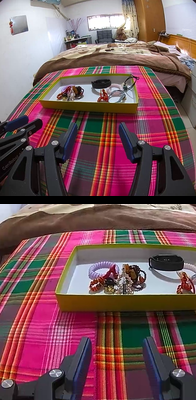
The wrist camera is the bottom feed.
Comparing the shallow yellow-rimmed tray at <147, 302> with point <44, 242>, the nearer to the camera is the shallow yellow-rimmed tray at <147, 302>.
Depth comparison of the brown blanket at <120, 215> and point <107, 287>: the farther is the brown blanket at <120, 215>.
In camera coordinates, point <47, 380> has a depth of 7.3 cm.
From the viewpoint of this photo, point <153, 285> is 26.2 cm away.
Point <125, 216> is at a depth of 73.6 cm.
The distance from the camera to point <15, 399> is 6.2 cm.
